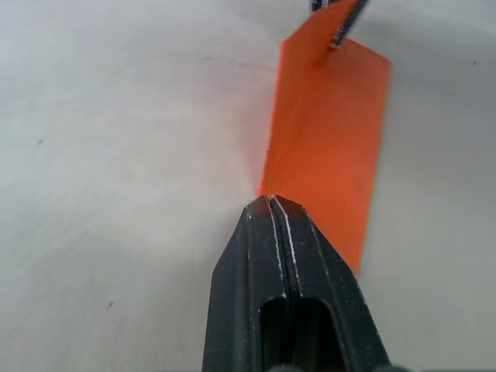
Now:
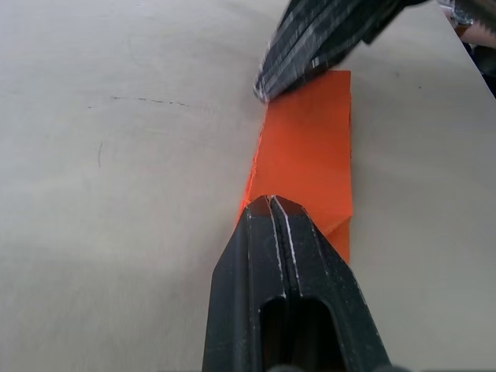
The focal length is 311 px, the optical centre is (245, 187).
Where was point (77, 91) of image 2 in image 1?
[174, 55]
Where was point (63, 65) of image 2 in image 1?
[163, 34]
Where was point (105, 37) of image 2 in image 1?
[198, 14]
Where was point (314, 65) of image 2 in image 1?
moved
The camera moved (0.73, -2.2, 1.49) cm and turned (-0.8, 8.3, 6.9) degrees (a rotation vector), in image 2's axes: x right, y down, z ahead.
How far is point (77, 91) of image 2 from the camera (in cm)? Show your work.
Same point in image 1: (174, 55)
Lens distortion: small
Corrected for the turn = (174, 55) rotated by (0.8, -8.3, -6.9) degrees = (107, 56)
Disparity in y = 56 − 91 = -35 px
Pixels from centre = 56 − 187 = -131 px
Depth = (focal length × move down − pixels from centre × move ahead) ÷ disparity = (311 × (-2.2) − (-131) × 1.49) ÷ (-35) = (-684.2 − (-195.19)) ÷ (-35) = -489.01 ÷ (-35) = 14.0 cm
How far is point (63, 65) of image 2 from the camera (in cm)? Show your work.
Same point in image 1: (163, 34)
Lens distortion: small
Corrected for the turn = (163, 34) rotated by (0.8, -8.3, -6.9) degrees = (92, 34)
Disparity in y = 34 − 65 = -31 px
Pixels from centre = 34 − 187 = -153 px
Depth = (focal length × move down − pixels from centre × move ahead) ÷ disparity = (311 × (-2.2) − (-153) × 1.49) ÷ (-31) = (-684.2 − (-227.97)) ÷ (-31) = -456.23 ÷ (-31) = 14.7 cm
